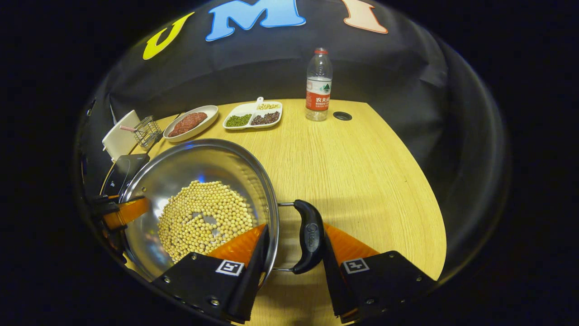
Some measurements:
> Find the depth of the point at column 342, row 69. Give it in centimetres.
About 35.5 centimetres.
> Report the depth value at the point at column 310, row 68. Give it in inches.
The point at column 310, row 68 sits about 10.1 inches away.
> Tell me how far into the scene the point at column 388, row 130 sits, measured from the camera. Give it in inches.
Somewhere near 12.8 inches.
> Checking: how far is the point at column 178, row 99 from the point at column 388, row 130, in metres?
About 0.793 metres, straight-line.
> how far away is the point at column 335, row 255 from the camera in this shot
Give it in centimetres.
7.7 centimetres.
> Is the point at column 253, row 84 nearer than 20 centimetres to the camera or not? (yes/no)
no
